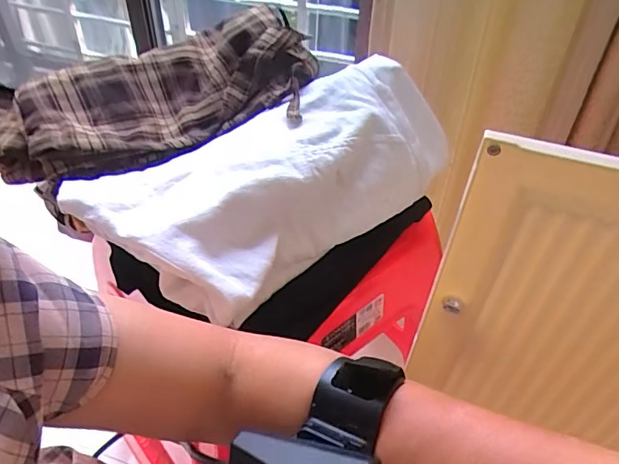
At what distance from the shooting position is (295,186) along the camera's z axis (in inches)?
13.73

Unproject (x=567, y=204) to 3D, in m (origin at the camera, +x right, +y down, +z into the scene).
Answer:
(0.126, -0.013, 0.236)

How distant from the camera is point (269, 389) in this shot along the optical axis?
246 millimetres

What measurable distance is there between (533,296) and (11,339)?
26.0 cm

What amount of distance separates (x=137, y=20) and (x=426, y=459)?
118.9 centimetres

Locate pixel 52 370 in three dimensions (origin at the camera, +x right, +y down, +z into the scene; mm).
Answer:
(-104, 56, 196)

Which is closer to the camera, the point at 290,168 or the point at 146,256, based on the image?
the point at 146,256

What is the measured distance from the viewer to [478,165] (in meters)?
0.238

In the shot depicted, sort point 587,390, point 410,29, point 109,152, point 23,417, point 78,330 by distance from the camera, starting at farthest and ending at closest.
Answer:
point 410,29
point 109,152
point 587,390
point 78,330
point 23,417

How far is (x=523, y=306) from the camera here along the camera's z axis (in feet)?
0.938

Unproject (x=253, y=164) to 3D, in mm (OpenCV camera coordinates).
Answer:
(-41, -49, 354)

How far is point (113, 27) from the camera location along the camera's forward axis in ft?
4.992

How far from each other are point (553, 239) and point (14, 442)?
10.12 inches

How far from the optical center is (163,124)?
0.417 meters

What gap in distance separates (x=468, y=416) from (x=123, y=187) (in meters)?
0.275

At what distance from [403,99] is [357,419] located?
28.6cm

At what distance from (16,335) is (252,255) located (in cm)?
16.9

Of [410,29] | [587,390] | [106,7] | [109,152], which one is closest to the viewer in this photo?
[587,390]

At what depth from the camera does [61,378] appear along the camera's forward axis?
200mm

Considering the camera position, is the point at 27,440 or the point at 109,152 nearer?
the point at 27,440

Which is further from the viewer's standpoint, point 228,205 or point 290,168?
point 290,168

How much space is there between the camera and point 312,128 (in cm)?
38.3

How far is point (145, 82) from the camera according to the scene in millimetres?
422
